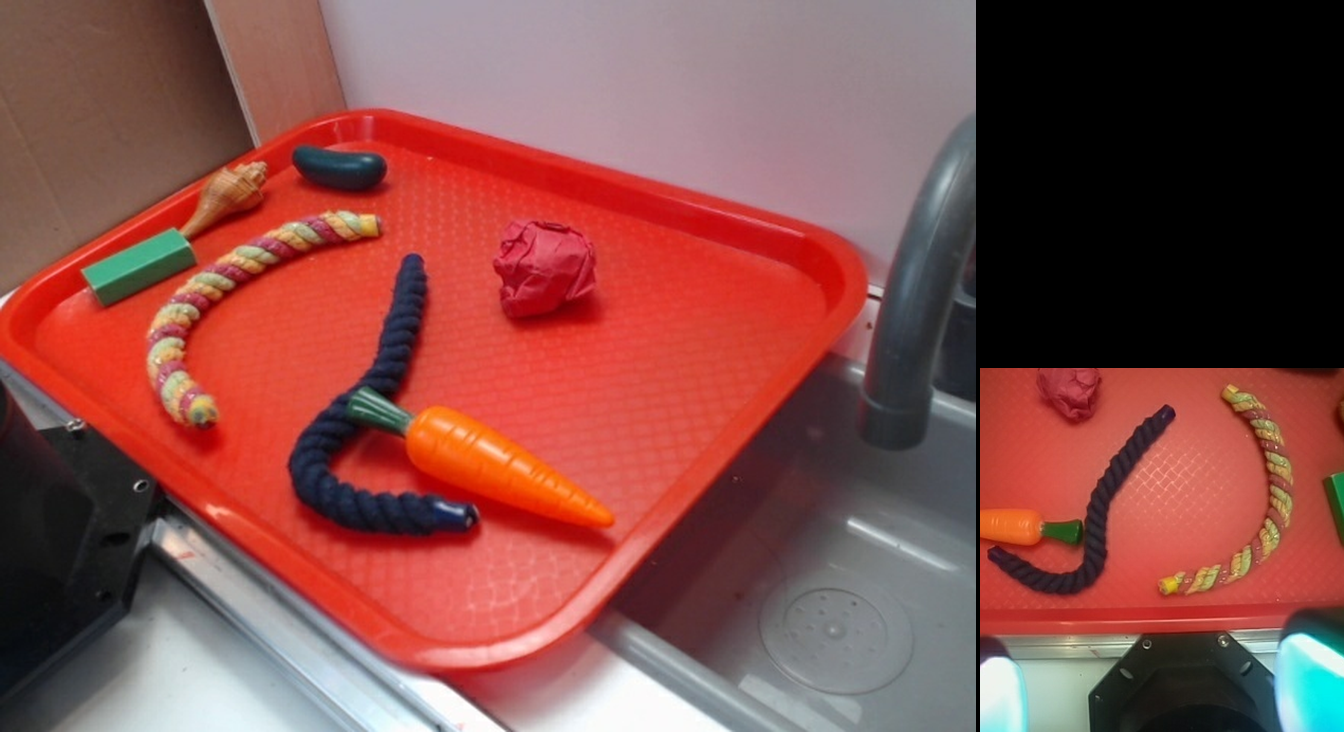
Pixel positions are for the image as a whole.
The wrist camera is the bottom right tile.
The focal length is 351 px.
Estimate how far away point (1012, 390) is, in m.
0.283
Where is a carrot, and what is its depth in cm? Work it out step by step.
Location: (1007, 527)
Endpoints: (1008, 509), (1008, 544)
Size in pixels = 544 - 509 = 35 px
True size ≈ 2.7 cm
Distance = focal length · true size / size in pixels = 351 · 2.7 / 35 = 27.1 cm
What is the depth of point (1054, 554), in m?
0.275
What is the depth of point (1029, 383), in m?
0.284
